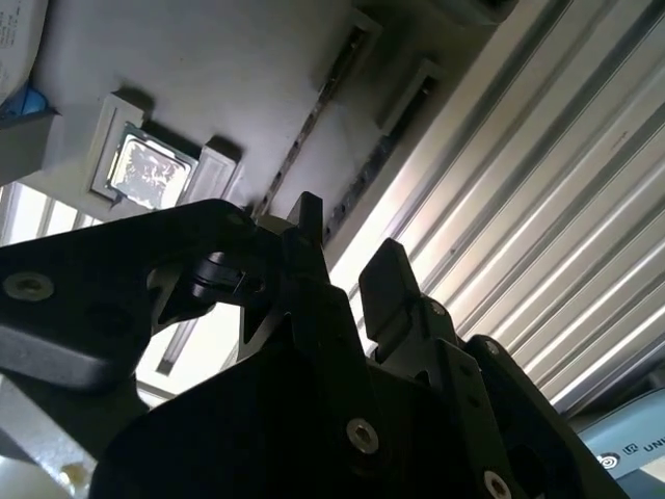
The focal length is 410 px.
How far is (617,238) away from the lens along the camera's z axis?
23.7cm

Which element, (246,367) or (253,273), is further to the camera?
(253,273)

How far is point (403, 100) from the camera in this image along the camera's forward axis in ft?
0.582

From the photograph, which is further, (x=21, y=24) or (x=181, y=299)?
(x=21, y=24)

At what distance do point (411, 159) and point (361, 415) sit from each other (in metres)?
0.170

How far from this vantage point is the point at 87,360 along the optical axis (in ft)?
0.203

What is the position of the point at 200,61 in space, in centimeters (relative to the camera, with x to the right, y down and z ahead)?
(-6.0, -8.6, 18.7)

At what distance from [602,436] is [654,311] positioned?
0.296 feet

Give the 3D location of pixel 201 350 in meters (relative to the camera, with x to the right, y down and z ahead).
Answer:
(-0.089, 0.069, 0.279)

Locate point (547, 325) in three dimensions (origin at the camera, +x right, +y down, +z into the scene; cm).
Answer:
(14.1, 5.0, 26.7)

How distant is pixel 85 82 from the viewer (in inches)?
7.52

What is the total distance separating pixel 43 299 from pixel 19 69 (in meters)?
0.164

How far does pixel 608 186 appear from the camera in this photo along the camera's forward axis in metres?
0.222

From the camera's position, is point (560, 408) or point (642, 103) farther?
point (560, 408)

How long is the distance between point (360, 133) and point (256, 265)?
12.0 centimetres

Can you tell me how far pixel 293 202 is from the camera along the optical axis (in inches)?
8.62

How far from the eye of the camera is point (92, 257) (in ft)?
0.255

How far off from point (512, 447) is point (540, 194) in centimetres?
17.1

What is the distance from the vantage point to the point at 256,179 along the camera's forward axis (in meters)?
0.213

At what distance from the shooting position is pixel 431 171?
0.718 ft

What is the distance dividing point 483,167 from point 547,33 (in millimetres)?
66

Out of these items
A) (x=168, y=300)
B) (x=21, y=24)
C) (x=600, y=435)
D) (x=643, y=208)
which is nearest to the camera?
(x=168, y=300)

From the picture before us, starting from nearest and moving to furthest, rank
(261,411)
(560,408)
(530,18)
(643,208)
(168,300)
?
(261,411)
(168,300)
(530,18)
(643,208)
(560,408)
